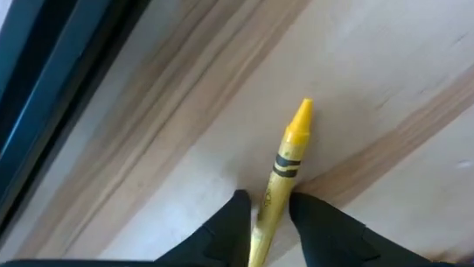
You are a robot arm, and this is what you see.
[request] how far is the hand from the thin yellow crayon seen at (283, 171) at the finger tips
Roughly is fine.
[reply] 1 inch.
